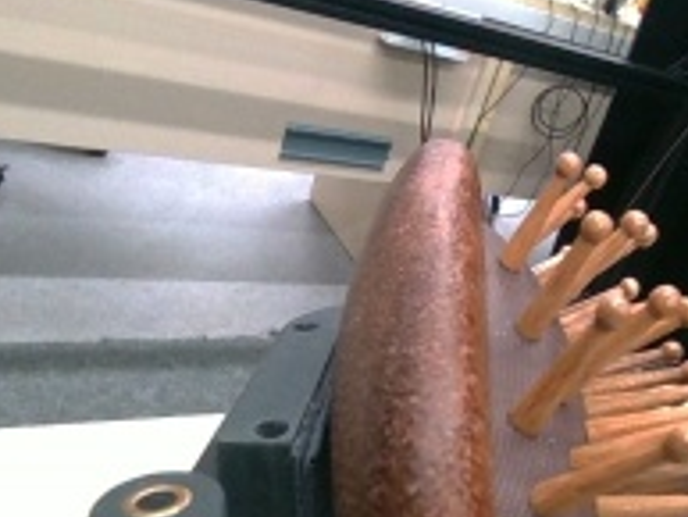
As seen in the photo, which lies farther from the camera: the spot at x=201, y=283 or the spot at x=254, y=123?
=> the spot at x=201, y=283
Determine whether the spot at x=639, y=190 is located at a distance greater than 0.6 m from the camera. (Y/N)
=> Y
Distance from the spot at x=682, y=133 to the spot at x=639, y=190?
=> around 0.12 m
Depth estimate for the spot at x=682, y=133, please.
=> around 1.23 m
I want to know how far the spot at x=69, y=329 is from the camera.
=> around 1.41 m
